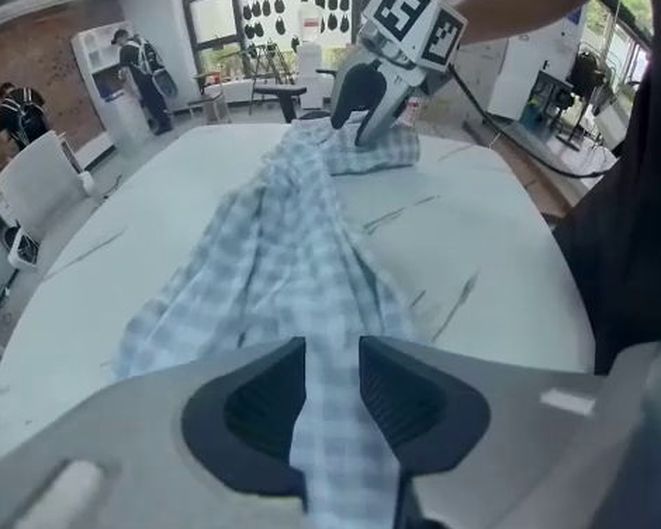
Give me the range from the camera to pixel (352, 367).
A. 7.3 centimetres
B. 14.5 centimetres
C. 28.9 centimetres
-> B. 14.5 centimetres
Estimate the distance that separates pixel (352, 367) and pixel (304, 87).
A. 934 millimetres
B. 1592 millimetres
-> A. 934 millimetres
